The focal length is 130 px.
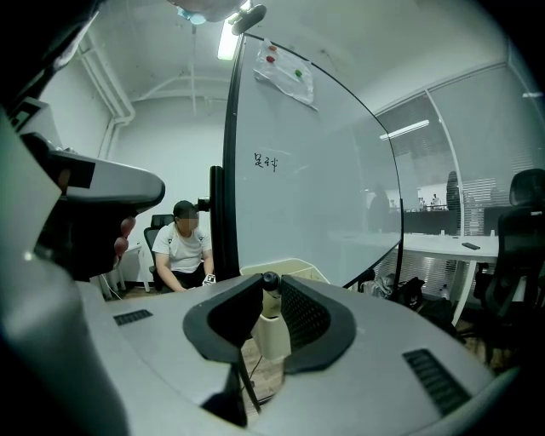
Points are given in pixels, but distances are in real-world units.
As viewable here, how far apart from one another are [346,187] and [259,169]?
0.826 ft

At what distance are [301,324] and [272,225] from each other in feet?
0.493

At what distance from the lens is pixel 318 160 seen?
0.270m

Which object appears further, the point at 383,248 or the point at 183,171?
the point at 183,171

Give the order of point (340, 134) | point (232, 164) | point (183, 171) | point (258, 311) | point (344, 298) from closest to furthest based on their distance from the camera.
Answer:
1. point (344, 298)
2. point (258, 311)
3. point (232, 164)
4. point (340, 134)
5. point (183, 171)

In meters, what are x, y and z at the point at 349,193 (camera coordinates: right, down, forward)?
(0.214, -0.058, 0.327)

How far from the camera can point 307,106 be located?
267 millimetres

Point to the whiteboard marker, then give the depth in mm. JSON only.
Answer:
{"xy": [271, 279], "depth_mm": 102}

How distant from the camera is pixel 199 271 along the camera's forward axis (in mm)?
1046

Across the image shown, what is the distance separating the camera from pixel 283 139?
0.742ft

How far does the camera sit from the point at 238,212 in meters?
0.182

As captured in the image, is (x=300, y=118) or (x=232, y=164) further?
(x=300, y=118)

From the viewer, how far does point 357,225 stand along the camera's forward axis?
0.344m

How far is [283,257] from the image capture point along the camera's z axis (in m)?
0.215

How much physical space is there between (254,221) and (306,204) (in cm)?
11.3

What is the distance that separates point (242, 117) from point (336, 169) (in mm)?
251

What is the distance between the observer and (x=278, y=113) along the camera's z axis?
224mm

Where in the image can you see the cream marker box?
(298,272)

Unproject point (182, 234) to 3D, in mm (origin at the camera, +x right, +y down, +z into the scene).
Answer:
(-754, 167, 943)
